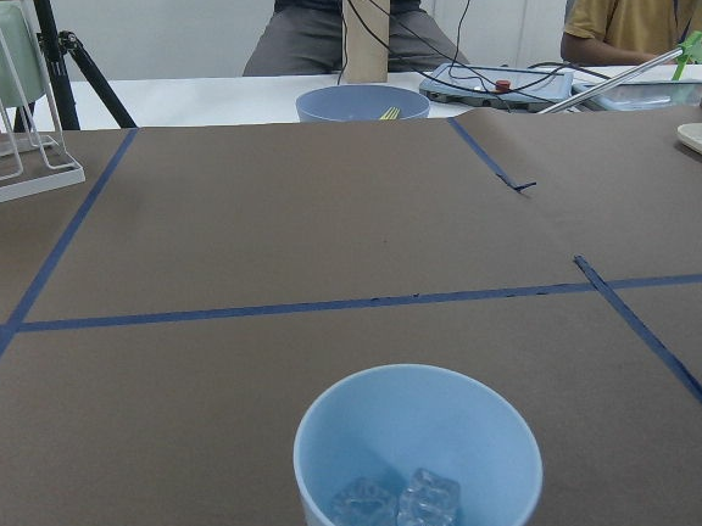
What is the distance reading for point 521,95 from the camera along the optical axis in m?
1.093

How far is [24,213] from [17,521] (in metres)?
0.331

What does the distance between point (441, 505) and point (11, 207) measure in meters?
0.478

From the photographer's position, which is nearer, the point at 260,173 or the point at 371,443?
the point at 371,443

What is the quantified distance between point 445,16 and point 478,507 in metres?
2.594

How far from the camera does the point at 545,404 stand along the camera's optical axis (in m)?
0.310

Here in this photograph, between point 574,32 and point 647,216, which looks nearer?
point 647,216

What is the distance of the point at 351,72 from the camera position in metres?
1.276

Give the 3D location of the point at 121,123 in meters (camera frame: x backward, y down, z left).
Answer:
(-0.908, -0.225, 0.369)

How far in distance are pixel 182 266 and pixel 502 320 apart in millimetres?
238

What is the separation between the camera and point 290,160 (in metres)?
0.617

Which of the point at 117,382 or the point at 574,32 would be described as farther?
the point at 574,32

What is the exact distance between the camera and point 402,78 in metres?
1.327

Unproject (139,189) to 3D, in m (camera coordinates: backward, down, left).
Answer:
(-0.550, -0.072, 0.205)

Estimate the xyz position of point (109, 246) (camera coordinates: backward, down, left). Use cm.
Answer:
(-45.6, -1.3, 19.4)

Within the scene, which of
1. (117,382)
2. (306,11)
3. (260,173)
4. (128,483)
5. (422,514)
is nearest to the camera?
(422,514)

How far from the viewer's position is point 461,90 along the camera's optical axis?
1.122 meters

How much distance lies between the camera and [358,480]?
0.221 m

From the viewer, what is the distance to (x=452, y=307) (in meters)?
0.386

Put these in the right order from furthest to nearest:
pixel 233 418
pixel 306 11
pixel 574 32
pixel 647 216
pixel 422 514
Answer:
pixel 574 32 → pixel 306 11 → pixel 647 216 → pixel 233 418 → pixel 422 514

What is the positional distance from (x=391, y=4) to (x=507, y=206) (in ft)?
4.014

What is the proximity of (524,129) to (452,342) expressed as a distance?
437mm

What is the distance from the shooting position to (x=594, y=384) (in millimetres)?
324
